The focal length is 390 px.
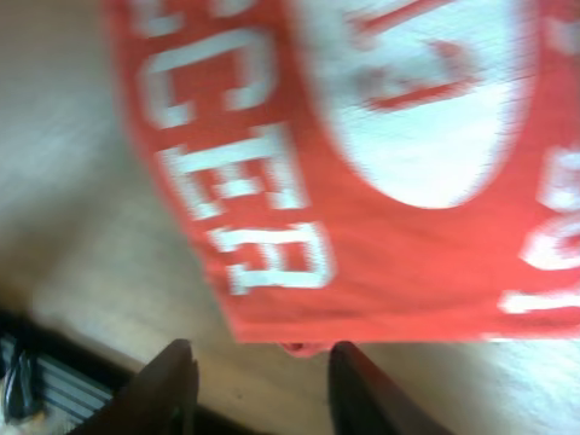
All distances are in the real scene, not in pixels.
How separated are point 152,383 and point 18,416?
1.165ft

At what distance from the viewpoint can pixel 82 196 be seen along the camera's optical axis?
245mm

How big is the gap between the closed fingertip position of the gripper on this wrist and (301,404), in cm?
18.9

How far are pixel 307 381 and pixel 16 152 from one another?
0.243 meters

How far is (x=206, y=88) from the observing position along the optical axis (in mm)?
146

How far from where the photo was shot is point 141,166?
222 millimetres

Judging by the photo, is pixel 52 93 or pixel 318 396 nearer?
pixel 52 93

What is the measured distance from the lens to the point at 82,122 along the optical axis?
8.72 inches

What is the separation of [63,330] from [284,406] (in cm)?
19.2

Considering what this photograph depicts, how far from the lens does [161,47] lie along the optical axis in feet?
0.492

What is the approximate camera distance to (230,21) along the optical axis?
0.139m

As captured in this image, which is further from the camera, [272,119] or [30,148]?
[30,148]

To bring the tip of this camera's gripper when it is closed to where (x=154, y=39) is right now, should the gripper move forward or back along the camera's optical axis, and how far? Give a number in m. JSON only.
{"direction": "forward", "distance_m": 0.056}

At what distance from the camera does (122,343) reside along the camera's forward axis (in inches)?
11.52

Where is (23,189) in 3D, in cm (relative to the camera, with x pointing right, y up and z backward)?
(-18.6, 2.0, -25.9)

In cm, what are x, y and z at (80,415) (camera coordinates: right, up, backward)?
(-17.6, -16.6, -31.6)

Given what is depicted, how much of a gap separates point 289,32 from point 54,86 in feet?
0.529

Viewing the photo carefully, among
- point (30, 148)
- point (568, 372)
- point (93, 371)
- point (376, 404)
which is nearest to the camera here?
point (376, 404)

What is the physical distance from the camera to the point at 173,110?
0.153 meters

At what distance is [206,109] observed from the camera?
14.8 centimetres

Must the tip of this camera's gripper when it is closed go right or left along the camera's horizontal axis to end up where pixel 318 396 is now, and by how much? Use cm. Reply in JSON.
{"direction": "right", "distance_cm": 2.5}

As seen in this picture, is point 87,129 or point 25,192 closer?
point 87,129

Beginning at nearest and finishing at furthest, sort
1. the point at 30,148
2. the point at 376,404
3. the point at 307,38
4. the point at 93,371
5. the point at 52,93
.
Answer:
the point at 376,404
the point at 307,38
the point at 52,93
the point at 30,148
the point at 93,371

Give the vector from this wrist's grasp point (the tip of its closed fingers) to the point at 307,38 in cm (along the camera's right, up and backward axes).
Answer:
(1.3, 9.5, -3.8)

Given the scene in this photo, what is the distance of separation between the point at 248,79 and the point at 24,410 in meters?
0.351

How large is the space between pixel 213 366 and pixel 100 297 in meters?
0.097

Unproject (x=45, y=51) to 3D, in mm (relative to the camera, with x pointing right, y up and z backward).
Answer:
(-138, 94, -210)
